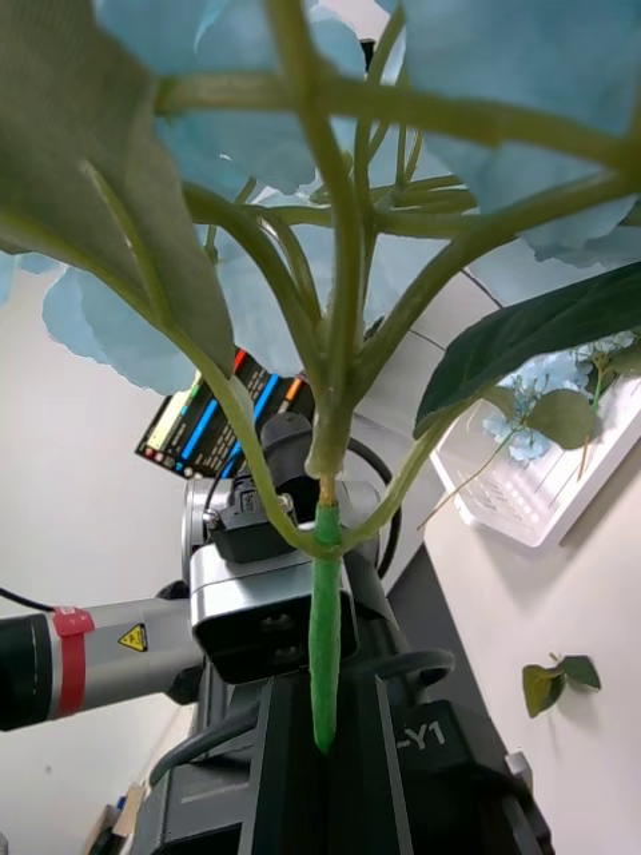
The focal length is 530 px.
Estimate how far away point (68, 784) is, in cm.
311.7
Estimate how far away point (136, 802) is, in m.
2.74
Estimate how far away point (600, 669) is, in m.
0.53
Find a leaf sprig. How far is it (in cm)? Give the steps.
Pixel: (556, 681)
Opposite edges: (524, 694), (593, 665)
Span in the image = √((593 - 524)² + (694 - 665)²) = 75 px
Real span ≈ 7.7 cm
Distance = focal length · real span / span in the image = 530 · 7.7 / 75 = 54.4 cm
